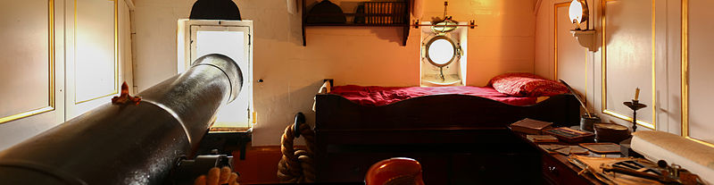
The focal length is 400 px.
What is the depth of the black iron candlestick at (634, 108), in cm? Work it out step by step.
Edges: (624, 101), (634, 131)
Actual size: about 17.4 cm
Size in the image = sqrt((634 - 624)^2 + (131 - 101)^2) = 32 px
Depth = focal length * actual size / size in the image = 400 * 17.4 / 32 = 217.5 cm
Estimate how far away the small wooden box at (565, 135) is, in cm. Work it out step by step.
Edges: (543, 131), (594, 141)
Actual size: about 27.5 cm
Size in the image = sqrt((594 - 543)^2 + (141 - 131)^2) = 52 px
Depth = focal length * actual size / size in the image = 400 * 27.5 / 52 = 211.5 cm
